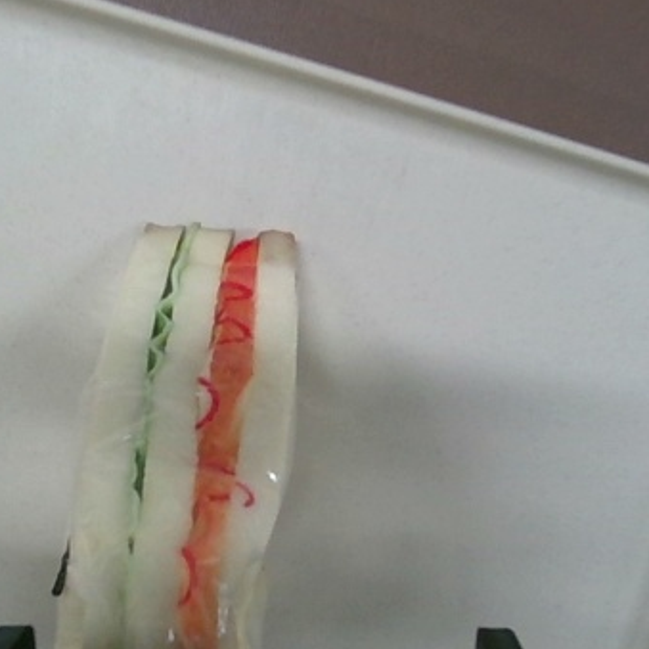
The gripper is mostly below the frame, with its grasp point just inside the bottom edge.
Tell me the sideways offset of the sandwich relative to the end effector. Left by 0.8 inches
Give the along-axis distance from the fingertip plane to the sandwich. 0.6 inches
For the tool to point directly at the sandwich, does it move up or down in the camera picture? Up
